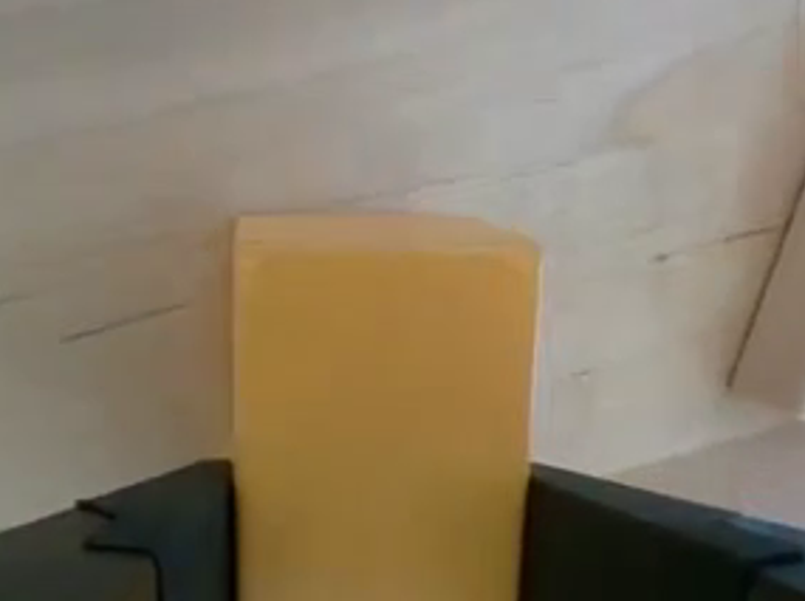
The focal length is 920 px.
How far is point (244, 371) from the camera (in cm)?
8.7
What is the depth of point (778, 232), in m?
0.118
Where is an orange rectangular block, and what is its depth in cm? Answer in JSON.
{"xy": [385, 500], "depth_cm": 8.9}
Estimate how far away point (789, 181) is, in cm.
11.6
